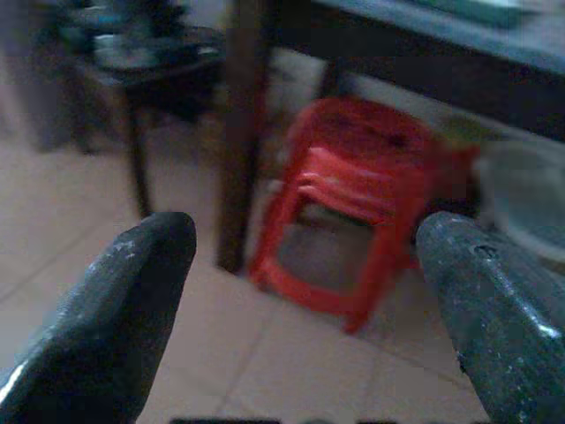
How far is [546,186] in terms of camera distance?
0.921 meters

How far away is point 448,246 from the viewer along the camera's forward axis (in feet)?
0.281

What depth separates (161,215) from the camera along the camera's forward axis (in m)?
0.089

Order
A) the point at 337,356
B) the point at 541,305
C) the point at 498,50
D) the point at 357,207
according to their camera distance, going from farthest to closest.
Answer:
the point at 337,356
the point at 357,207
the point at 498,50
the point at 541,305

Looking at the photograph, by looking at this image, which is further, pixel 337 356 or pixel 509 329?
pixel 337 356

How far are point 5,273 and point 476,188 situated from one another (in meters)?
1.170

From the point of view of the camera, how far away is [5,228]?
889 mm

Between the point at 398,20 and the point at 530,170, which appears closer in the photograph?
the point at 398,20

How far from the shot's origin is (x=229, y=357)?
79.5cm

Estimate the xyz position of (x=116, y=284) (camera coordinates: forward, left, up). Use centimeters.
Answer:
(6.3, 3.0, -1.3)

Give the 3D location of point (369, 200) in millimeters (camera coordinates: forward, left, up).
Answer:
(611, -142, 18)

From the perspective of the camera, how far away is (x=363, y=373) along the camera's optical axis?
81.9 cm

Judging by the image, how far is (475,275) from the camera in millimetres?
74

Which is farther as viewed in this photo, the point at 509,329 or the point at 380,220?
the point at 380,220

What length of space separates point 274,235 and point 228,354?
285mm

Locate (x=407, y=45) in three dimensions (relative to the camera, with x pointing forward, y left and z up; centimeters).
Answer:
(43.2, -14.7, 19.9)

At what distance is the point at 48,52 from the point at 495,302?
3.622 ft

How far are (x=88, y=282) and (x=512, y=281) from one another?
0.077 m

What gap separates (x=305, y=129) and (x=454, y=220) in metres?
0.609

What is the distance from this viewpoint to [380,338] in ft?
2.881

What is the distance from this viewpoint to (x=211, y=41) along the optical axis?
0.923m

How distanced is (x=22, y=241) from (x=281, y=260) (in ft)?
2.117

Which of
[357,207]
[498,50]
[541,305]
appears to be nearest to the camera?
[541,305]
